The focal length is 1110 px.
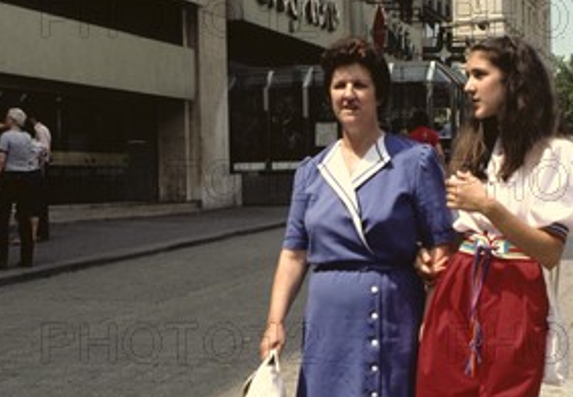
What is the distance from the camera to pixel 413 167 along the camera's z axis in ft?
11.0

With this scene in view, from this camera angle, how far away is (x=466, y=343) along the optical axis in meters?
3.19

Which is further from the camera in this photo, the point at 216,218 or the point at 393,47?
the point at 393,47

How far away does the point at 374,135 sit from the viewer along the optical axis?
3426 millimetres

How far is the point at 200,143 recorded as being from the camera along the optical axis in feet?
86.6

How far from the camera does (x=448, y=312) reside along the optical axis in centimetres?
321

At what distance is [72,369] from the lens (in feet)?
24.0

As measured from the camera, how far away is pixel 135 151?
1019 inches

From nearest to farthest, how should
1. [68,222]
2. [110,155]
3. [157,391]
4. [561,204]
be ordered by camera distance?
[561,204], [157,391], [68,222], [110,155]

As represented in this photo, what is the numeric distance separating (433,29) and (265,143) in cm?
2174

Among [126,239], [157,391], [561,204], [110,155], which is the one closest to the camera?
[561,204]

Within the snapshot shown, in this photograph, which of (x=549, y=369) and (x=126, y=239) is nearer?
(x=549, y=369)

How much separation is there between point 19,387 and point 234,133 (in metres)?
22.1

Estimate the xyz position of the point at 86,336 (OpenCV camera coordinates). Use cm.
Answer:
(-157, 108, 860)

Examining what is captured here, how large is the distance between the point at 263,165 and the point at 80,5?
7.26 metres

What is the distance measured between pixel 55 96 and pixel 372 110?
19.4 metres

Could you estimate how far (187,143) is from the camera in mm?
26170

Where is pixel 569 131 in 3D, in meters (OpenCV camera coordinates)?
(0.84, -0.20, 3.34)

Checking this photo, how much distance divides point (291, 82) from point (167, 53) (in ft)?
13.3

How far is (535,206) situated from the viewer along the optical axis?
10.4ft

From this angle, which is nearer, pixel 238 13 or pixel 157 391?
pixel 157 391

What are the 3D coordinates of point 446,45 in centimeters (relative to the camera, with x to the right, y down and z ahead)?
(665, -636, 4702)

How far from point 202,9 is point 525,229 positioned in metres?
23.9
